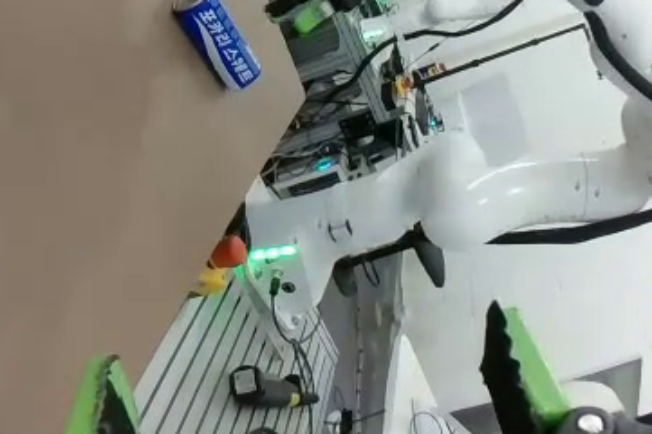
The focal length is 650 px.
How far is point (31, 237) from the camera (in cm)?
41.7
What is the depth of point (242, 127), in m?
0.823
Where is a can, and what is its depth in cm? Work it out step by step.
Position in the image: (201, 11)
Edge pixels: (197, 50), (236, 26)
Size in pixels = √((236 - 197)² + (50 - 26)²) = 46 px
Physical size ≈ 5.5 cm
Depth = focal length × physical size / size in pixels = 650 × 5.5 / 46 = 77.7 cm
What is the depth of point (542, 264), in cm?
423.4
